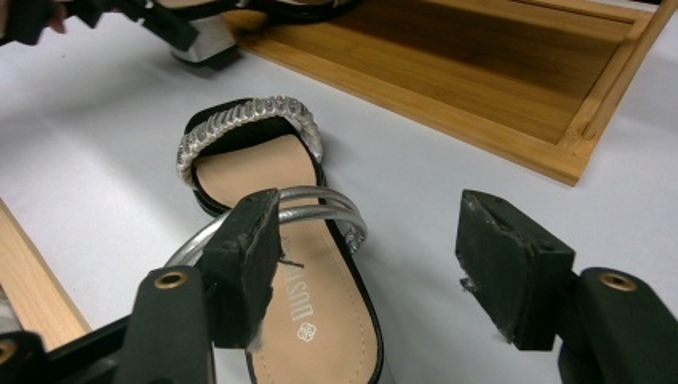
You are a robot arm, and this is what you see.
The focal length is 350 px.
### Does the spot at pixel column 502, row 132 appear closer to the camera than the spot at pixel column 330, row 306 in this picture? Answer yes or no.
no

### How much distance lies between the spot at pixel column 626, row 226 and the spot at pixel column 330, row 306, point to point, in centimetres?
approximately 18 centimetres

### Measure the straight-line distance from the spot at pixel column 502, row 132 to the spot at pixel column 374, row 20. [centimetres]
approximately 20 centimetres

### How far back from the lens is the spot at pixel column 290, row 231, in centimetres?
approximately 17 centimetres

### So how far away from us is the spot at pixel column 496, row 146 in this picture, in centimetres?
approximately 24 centimetres

